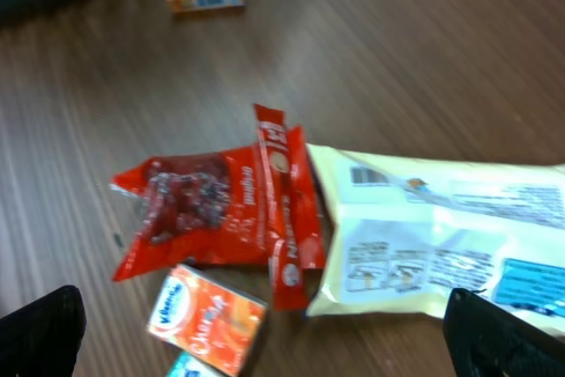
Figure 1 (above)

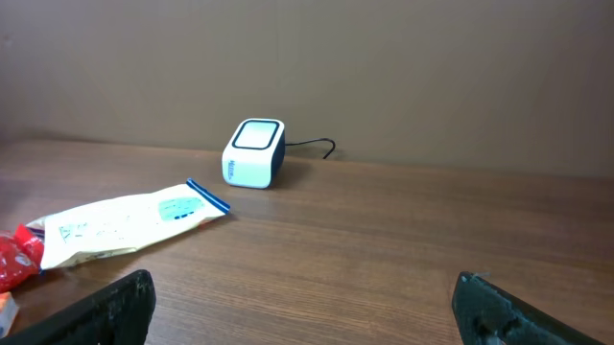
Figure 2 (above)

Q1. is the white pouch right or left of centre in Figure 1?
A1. Right

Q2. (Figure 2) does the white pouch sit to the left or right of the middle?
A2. Left

